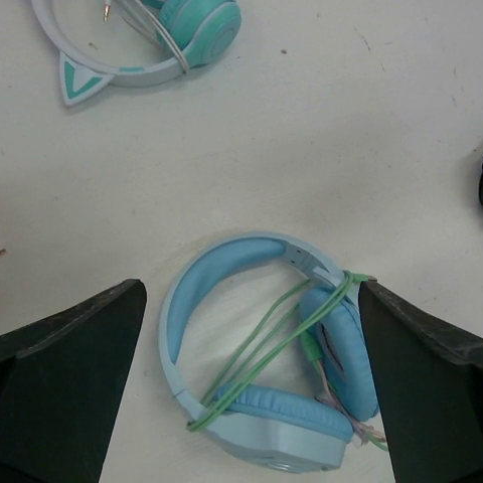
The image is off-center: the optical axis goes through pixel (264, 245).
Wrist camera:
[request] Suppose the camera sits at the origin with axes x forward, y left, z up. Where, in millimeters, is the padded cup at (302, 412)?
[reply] (293, -28, -124)
